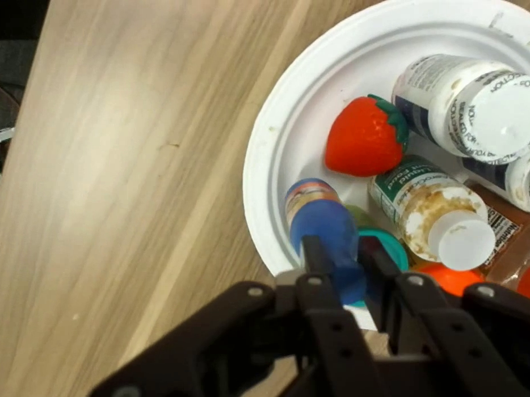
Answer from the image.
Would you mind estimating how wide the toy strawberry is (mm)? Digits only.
43

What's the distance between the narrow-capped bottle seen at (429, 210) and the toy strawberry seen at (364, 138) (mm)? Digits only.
52

